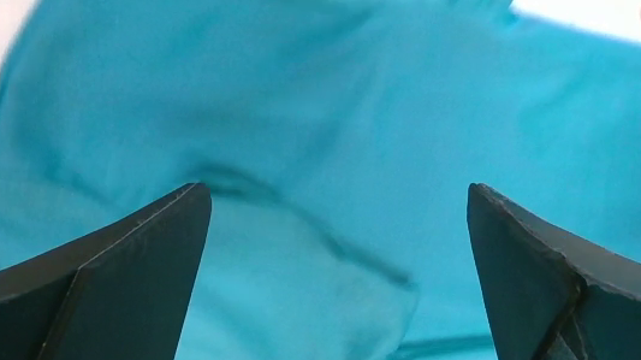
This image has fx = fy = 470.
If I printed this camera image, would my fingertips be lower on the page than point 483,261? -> No
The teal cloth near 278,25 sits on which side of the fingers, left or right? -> Left
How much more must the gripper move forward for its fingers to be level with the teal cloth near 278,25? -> Approx. 85 mm
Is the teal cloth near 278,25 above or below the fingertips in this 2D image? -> Above
